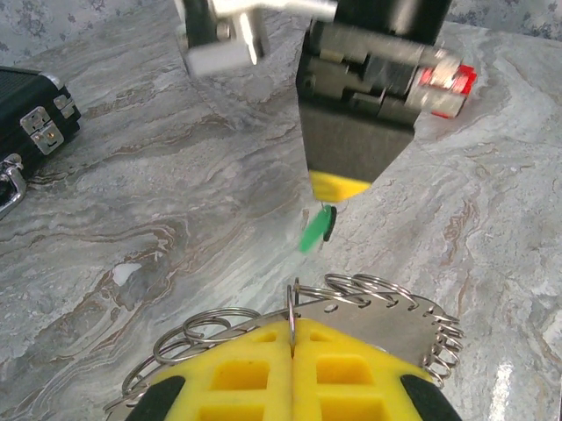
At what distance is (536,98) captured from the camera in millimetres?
395

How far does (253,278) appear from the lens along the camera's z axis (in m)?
0.257

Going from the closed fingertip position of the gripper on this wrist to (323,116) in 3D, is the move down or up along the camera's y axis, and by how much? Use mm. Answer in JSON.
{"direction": "up", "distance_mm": 80}

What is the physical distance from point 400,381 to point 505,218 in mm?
278

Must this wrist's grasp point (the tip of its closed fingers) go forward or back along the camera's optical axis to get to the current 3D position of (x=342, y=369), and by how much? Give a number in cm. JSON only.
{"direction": "back", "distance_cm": 2.1}

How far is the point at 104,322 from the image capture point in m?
0.238

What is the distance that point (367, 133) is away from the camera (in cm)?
16.8

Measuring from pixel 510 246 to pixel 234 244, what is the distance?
0.217 meters

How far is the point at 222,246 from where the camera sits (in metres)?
0.277

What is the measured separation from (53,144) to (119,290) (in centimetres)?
18.3

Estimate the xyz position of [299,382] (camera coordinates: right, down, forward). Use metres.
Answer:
(0.003, 0.031, 0.062)

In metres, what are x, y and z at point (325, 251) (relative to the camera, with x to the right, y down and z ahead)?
(0.031, 0.032, 0.271)

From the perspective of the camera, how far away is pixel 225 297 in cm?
24.8

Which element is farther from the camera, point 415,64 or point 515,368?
point 515,368

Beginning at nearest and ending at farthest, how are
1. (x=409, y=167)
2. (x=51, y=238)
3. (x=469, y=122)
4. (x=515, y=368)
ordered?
(x=515, y=368), (x=51, y=238), (x=409, y=167), (x=469, y=122)

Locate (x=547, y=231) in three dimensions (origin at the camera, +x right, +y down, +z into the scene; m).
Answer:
(0.212, 0.016, 0.276)

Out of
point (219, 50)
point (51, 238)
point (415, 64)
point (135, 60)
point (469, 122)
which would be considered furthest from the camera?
point (135, 60)

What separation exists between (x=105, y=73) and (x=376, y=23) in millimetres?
447

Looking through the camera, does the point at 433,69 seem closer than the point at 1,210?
Yes

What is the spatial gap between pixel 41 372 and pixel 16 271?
0.093 metres

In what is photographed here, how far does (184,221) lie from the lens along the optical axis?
0.295m

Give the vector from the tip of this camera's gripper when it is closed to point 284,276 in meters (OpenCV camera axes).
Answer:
(-0.002, 0.014, 0.165)

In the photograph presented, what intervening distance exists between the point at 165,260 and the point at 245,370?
21.5 centimetres

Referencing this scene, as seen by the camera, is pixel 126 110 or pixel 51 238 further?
pixel 126 110

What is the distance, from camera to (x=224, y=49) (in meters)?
0.159

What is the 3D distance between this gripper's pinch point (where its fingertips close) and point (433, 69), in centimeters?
11.4

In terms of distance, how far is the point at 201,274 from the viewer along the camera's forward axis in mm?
261
